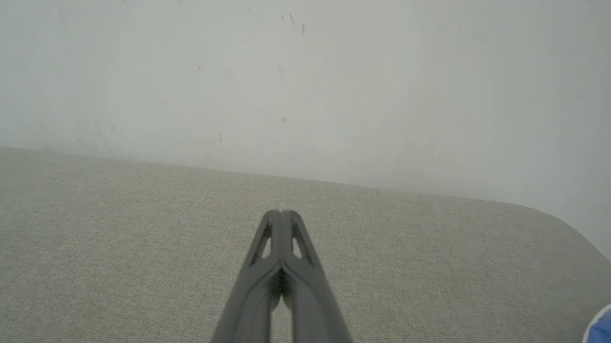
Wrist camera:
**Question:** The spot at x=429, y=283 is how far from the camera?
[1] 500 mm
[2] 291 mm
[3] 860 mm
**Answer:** 2

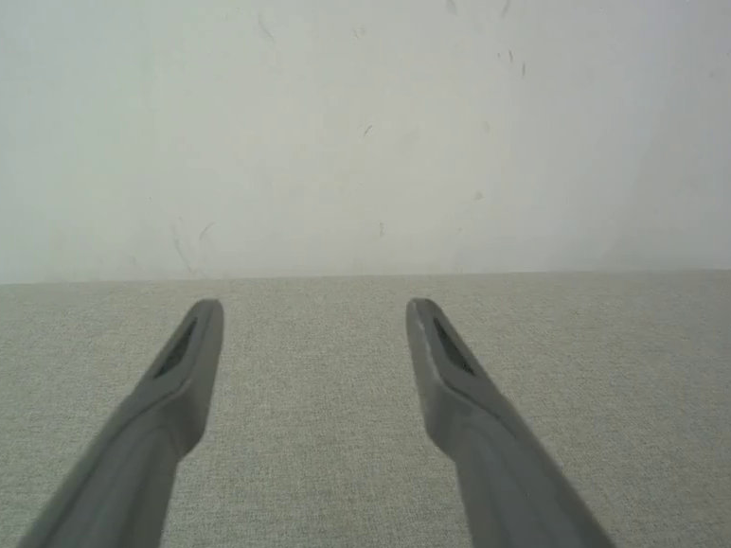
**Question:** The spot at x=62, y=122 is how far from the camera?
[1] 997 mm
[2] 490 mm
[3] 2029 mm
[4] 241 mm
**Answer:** 2

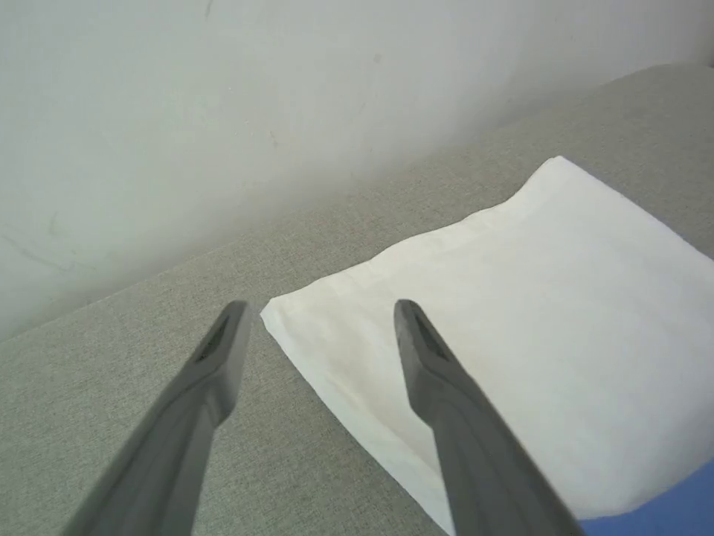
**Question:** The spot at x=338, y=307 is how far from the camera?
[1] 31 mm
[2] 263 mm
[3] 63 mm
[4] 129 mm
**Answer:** 2

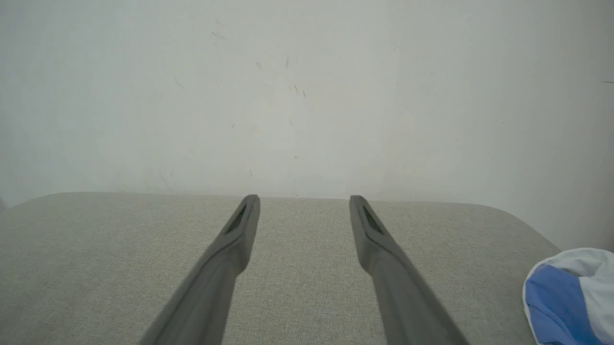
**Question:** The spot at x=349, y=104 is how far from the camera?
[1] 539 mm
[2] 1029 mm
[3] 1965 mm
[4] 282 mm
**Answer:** 1

